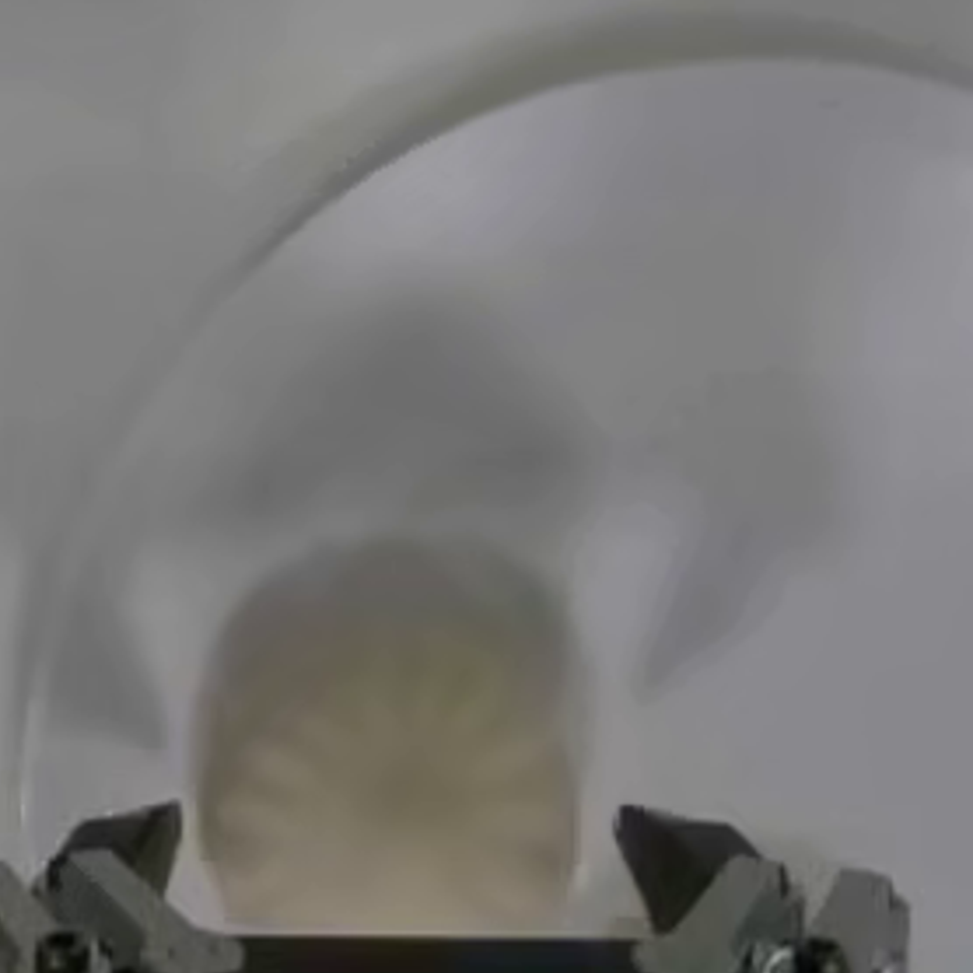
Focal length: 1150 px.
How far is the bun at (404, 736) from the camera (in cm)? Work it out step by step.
Actual span ≈ 8.7 cm
Opposite edges: (197, 736), (579, 736)
Span in pixels = 579 - 197 = 382 px
Depth = focal length · actual span / span in pixels = 1150 · 8.7 / 382 = 26.2 cm
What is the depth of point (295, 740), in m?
0.258
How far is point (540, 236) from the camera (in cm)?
25.2
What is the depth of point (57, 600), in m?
0.248
